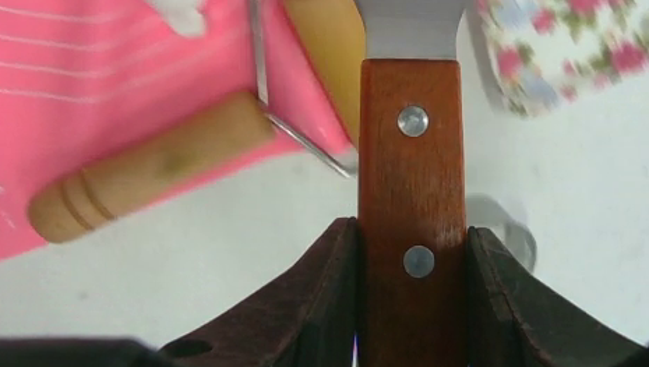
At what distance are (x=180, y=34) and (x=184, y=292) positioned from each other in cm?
15.1

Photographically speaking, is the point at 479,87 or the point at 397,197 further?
the point at 479,87

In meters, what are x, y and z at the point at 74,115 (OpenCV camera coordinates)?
(-0.114, -0.032, 0.302)

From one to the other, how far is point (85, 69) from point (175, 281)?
0.130 metres

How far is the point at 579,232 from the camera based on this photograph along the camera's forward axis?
42.2cm

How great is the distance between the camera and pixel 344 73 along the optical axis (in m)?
0.287

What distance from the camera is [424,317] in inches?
4.77

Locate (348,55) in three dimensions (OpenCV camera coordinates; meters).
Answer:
(0.012, -0.059, 0.280)

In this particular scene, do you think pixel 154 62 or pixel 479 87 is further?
pixel 479 87

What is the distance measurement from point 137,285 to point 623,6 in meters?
0.325

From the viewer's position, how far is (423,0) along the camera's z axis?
0.134 meters

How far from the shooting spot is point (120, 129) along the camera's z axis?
12.21 inches

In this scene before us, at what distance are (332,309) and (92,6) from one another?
0.768ft

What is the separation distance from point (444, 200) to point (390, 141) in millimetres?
17

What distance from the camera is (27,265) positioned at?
33.7 centimetres

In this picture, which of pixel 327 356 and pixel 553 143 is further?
pixel 553 143

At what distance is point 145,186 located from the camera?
30.1 centimetres

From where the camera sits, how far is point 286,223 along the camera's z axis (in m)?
0.361

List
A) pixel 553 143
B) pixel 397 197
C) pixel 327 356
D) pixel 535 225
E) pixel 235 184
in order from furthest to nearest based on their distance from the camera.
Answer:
pixel 535 225, pixel 553 143, pixel 235 184, pixel 397 197, pixel 327 356

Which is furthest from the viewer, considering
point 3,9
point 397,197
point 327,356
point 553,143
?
point 553,143

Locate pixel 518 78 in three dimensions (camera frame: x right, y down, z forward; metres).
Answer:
(0.115, -0.062, 0.346)

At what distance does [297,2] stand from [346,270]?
18.2 cm

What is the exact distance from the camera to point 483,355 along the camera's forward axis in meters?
0.084
